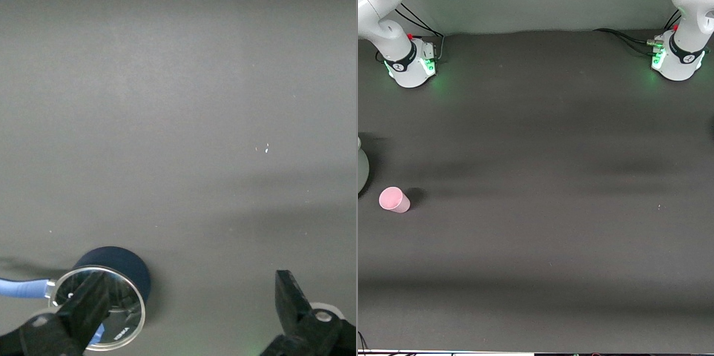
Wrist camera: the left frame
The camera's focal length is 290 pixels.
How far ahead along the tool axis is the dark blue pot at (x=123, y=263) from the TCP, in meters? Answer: 0.356 metres
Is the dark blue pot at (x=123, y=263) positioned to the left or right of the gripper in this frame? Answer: left
